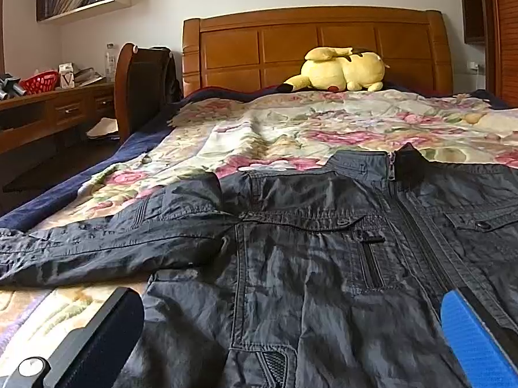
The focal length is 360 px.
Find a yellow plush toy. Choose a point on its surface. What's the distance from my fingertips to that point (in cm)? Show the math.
Where the fingertips would meet: pixel (290, 285), depth ≈ 13.1 cm
Yellow plush toy: pixel (327, 68), depth ≈ 151.1 cm
Forward = object depth - fingertip depth = 151.1 - 13.1 = 138.0 cm
Right of the fingertips ≈ 16.1 cm
Down from the fingertips ≈ -57.7 cm
Total distance = √(forward² + right² + down²) = √(138.0² + 16.1² + (-57.7)²) = 150.4 cm
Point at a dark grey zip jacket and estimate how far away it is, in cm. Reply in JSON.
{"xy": [295, 293], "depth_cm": 28.5}
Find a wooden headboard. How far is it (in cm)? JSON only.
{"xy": [247, 52], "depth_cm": 170.1}
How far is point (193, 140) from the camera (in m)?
1.026
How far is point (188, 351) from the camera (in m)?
0.209
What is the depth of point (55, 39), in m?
1.632
